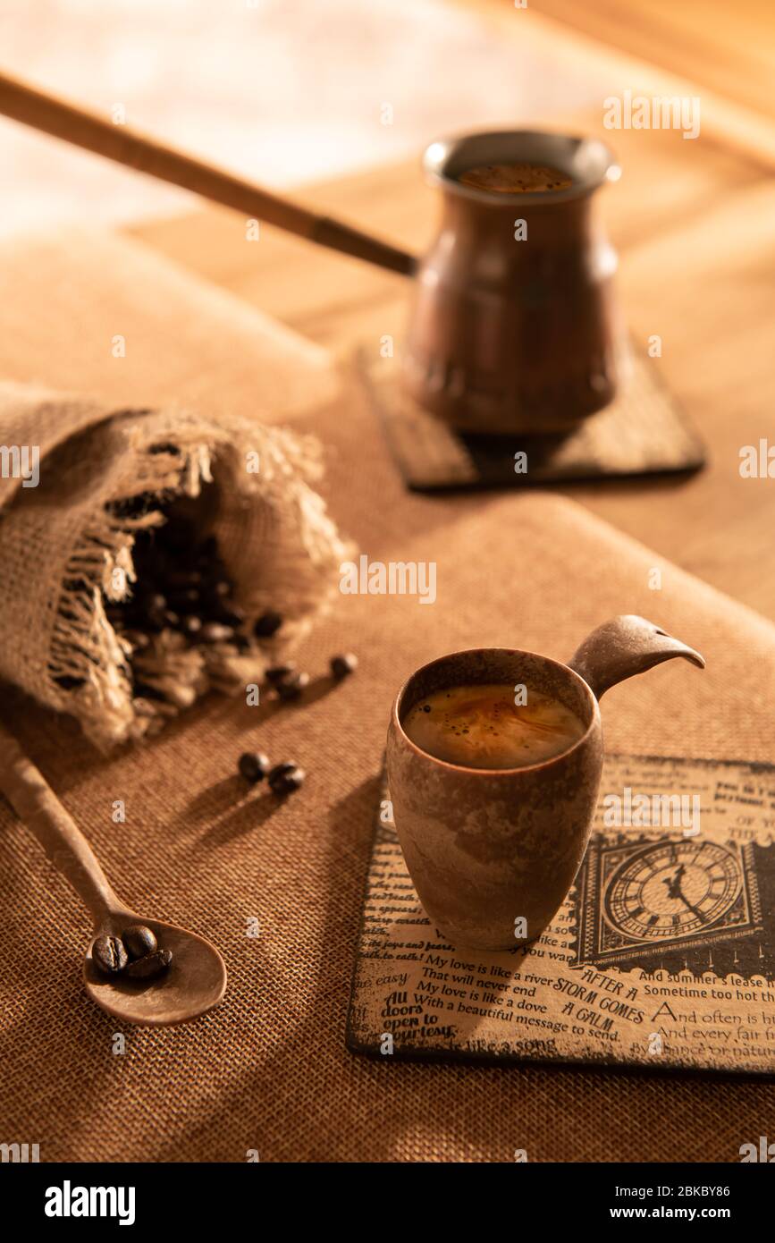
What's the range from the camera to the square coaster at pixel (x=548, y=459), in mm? 751mm
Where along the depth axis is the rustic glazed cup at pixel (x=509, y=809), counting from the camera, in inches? 18.2in
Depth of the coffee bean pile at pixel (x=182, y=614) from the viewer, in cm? 62.6cm
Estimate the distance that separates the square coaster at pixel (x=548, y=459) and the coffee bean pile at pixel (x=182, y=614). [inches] 7.5in
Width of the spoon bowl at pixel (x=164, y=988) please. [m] 0.037m
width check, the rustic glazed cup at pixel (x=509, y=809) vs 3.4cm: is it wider yes
